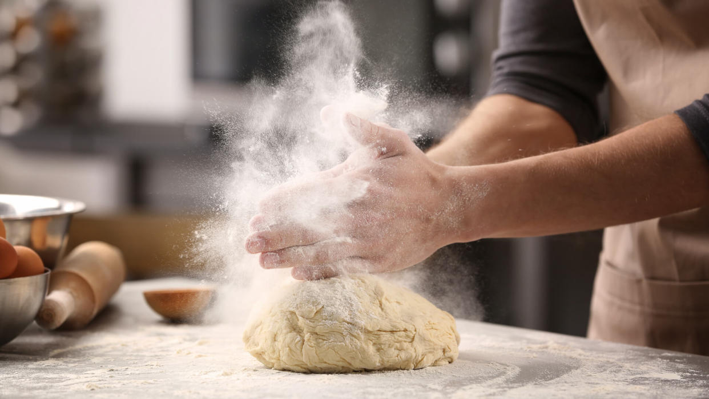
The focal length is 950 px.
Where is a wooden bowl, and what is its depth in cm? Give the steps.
Location: (181, 302)
Opposite edges: (147, 303), (213, 302)
Size in the image = √((213 − 147)² + (303 − 302)²) = 66 px
Real size ≈ 7.2 cm
Depth = focal length × real size ÷ size in the image = 950 × 7.2 ÷ 66 = 103.6 cm
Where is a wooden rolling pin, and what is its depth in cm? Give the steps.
Location: (81, 285)
Opposite edges: (46, 328), (115, 246)
Size in the image = √((115 − 46)² + (328 − 246)²) = 107 px
Real size ≈ 11.5 cm
Depth = focal length × real size ÷ size in the image = 950 × 11.5 ÷ 107 = 102.1 cm
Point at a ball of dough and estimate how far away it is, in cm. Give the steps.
Location: (350, 327)
Opposite edges: (248, 327), (456, 331)
Size in the image = √((456 − 248)² + (331 − 327)²) = 208 px
Real size ≈ 18.3 cm
Depth = focal length × real size ÷ size in the image = 950 × 18.3 ÷ 208 = 83.6 cm
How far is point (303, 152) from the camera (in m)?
0.901
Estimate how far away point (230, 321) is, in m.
1.039
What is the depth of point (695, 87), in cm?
95.6
